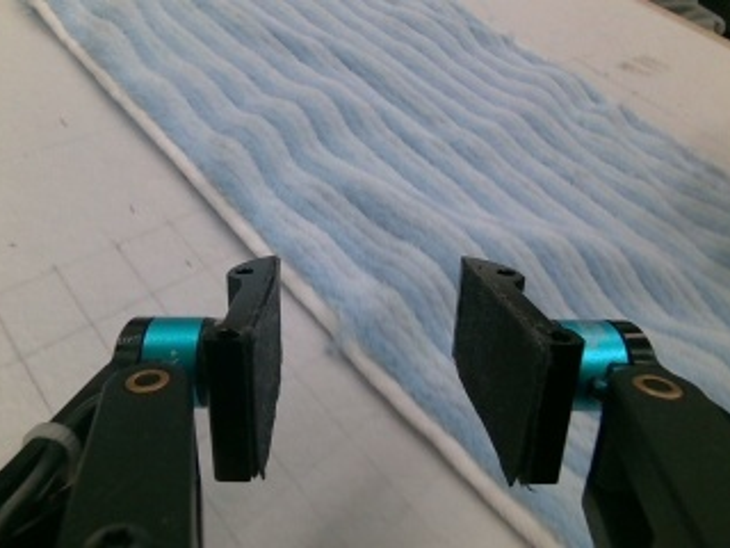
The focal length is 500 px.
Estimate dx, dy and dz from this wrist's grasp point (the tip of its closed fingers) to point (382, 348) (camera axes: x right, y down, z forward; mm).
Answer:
(6, 16, 46)

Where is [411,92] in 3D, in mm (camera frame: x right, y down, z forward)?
(25, -99, 272)

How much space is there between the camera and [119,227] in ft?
0.536

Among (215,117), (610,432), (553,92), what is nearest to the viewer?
(610,432)

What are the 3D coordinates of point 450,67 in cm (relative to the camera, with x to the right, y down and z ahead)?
(5.1, -12.5, 30.4)

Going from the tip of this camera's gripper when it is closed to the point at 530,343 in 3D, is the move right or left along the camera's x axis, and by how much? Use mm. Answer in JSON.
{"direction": "right", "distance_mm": 25}

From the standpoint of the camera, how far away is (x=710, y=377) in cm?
19.2

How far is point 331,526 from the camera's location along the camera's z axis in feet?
0.404

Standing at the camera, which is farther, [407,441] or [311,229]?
[311,229]

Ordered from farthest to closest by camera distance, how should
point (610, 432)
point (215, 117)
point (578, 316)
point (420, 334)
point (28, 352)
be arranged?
point (215, 117)
point (578, 316)
point (420, 334)
point (28, 352)
point (610, 432)

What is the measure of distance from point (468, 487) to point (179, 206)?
0.133 metres

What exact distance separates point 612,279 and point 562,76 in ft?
0.591

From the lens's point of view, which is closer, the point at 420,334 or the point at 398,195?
the point at 420,334

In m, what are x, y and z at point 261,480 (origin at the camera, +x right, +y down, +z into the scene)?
(-0.027, 0.053, 0.125)

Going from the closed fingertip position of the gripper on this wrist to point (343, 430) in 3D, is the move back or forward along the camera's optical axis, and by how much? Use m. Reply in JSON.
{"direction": "forward", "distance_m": 0.026}

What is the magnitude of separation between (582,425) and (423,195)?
10.8 cm

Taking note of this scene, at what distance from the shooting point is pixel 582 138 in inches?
11.29

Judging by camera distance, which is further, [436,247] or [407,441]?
[436,247]

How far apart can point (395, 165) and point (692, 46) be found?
0.365 metres

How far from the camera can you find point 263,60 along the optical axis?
25.6cm

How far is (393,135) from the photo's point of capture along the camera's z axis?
240mm

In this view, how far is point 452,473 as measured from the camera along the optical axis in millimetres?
141

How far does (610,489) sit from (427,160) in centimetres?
18.3

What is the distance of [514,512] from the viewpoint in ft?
0.454

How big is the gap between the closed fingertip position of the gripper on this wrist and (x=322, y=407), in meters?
0.044

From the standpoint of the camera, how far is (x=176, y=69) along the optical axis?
23.2 centimetres
